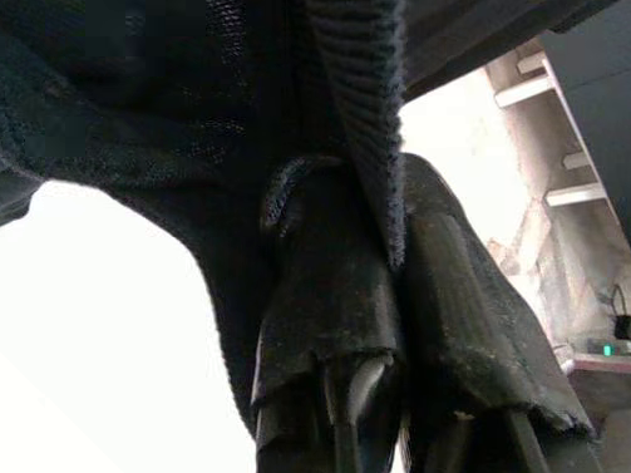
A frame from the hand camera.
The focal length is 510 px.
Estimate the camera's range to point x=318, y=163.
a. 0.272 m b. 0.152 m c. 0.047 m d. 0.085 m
d.
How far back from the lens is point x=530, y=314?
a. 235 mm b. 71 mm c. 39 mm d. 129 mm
b.
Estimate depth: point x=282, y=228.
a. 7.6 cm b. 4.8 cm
a.
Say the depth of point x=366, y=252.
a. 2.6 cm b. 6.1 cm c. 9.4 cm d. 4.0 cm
b.
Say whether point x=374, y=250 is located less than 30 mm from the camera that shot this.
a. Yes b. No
b.
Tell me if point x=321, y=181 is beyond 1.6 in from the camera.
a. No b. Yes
b.
